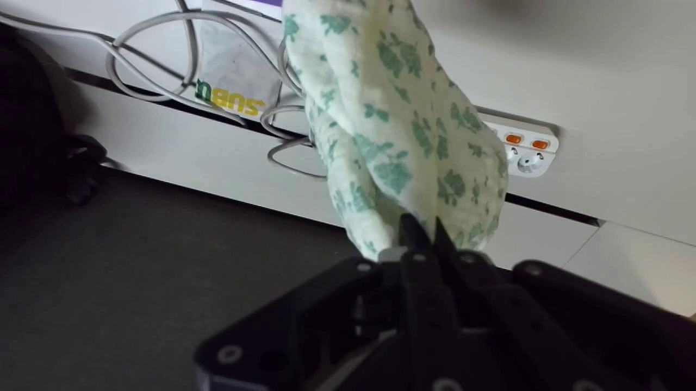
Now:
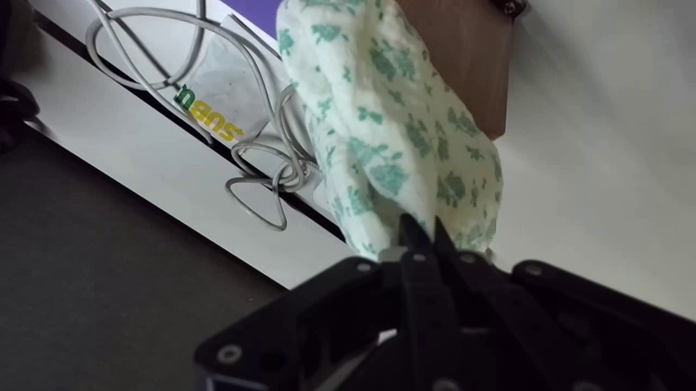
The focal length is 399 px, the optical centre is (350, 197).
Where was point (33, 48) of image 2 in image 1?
[78, 100]
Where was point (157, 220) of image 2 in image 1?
[231, 209]
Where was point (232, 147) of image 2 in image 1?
[261, 119]
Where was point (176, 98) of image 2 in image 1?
[196, 94]
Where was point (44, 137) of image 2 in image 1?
[120, 171]
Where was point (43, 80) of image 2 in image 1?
[98, 125]
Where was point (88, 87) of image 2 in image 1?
[130, 116]
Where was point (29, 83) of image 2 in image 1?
[89, 131]
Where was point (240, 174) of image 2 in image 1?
[278, 142]
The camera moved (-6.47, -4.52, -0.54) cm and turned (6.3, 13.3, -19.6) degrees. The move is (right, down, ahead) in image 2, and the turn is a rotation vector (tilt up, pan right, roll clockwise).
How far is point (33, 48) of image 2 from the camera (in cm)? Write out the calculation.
Match in image 1: (78, 100)
Lens distortion: small
Without the rotation = (78, 100) rotated by (-6.3, -13.3, 19.6) degrees = (-16, 14)
Shift in x = -16 − 33 = -49 px
Pixels from centre = -16 − 350 = -366 px
Depth = (focal length × move right − pixels from centre × move ahead) ÷ shift = (399 × (-6.47) − (-366) × (-0.54)) ÷ (-49) = (-2581.53 − 197.64) ÷ (-49) = -2779.17 ÷ (-49) = 56.7 cm
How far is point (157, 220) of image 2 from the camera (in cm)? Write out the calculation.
Match in image 1: (231, 209)
Lens distortion: small
Without the rotation = (231, 209) rotated by (-6.3, -13.3, 19.6) degrees = (117, 194)
Shift in x = 117 − 157 = -40 px
Pixels from centre = 117 − 350 = -233 px
Depth = (focal length × move right − pixels from centre × move ahead) ÷ shift = (399 × (-6.47) − (-233) × (-0.54)) ÷ (-40) = (-2581.53 − 125.82) ÷ (-40) = -2707.35 ÷ (-40) = 67.7 cm
